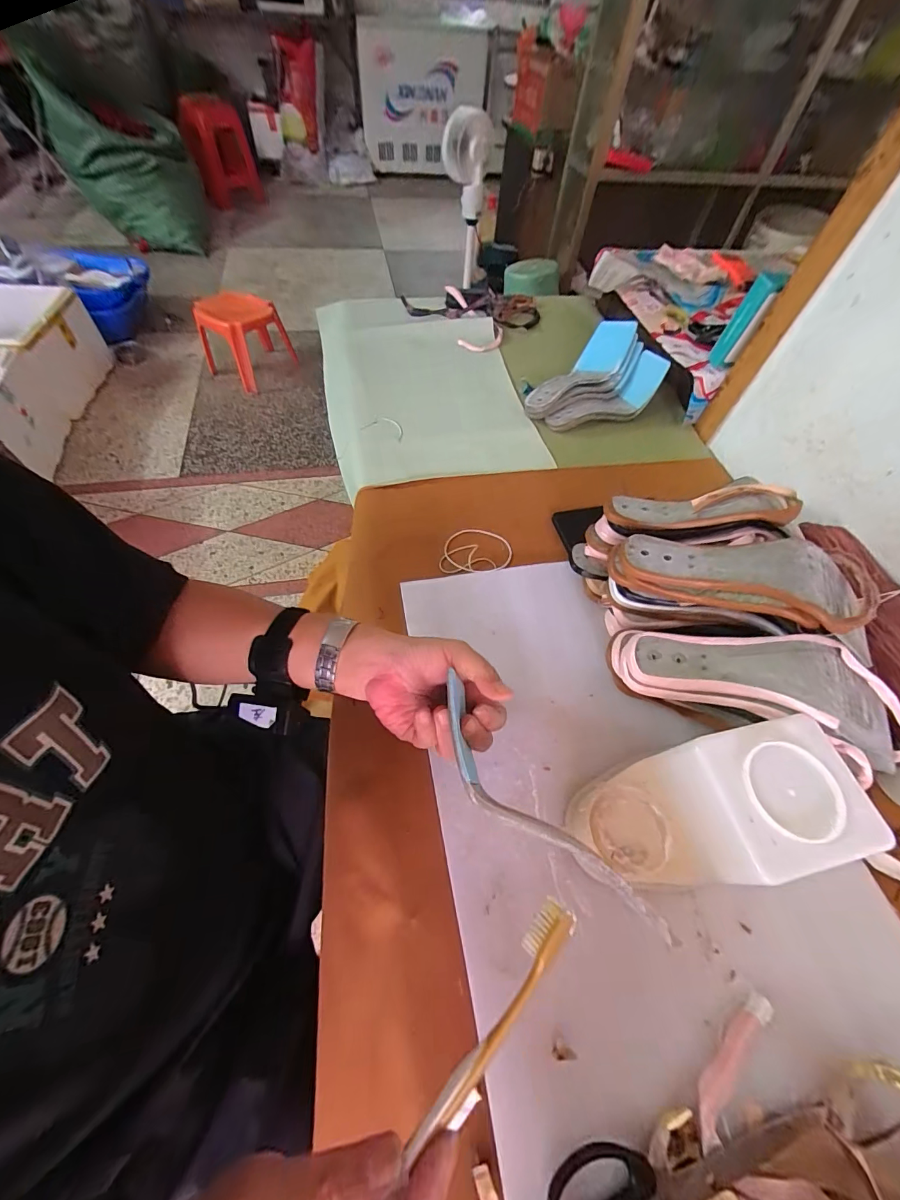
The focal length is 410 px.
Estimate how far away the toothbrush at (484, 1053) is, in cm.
19.5
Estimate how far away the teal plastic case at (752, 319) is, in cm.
63.2
